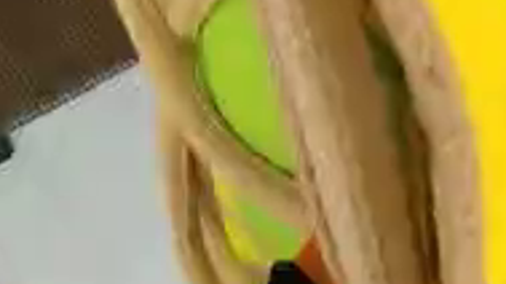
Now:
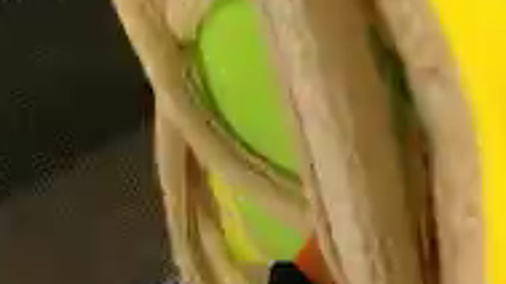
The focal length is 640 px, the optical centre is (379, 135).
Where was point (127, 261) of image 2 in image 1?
[32, 63]
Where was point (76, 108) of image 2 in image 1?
out of view
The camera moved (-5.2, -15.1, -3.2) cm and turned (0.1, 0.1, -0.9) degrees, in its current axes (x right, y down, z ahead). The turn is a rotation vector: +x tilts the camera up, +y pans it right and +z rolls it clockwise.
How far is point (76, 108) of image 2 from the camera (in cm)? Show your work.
In image 1: out of view, so can't triangulate
Depth: about 44.9 cm
